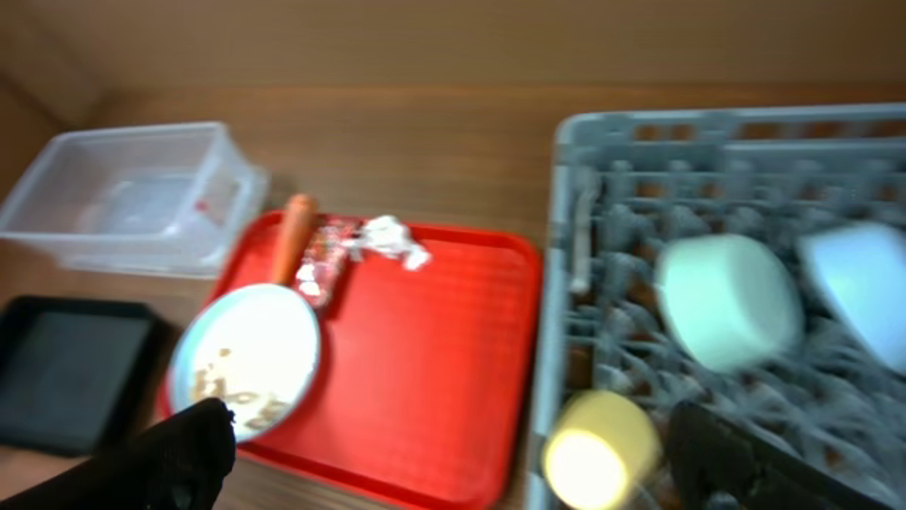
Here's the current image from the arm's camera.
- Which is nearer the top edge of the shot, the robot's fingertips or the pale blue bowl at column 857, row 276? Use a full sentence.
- The pale blue bowl at column 857, row 276 is closer to the top edge than the robot's fingertips.
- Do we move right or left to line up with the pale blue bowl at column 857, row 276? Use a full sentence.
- Relative to the gripper, the pale blue bowl at column 857, row 276 is on the right.
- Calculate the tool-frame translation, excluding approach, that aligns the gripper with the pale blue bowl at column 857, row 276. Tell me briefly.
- You'd move 11.8 in to the right and 3.3 in down.
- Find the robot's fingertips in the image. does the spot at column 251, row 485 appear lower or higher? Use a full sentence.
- The spot at column 251, row 485 is lower in the image.
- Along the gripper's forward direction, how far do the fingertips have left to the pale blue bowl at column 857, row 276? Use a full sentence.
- Measured along the approach axis, the fingertips are short of the pale blue bowl at column 857, row 276 by 9.0 in.
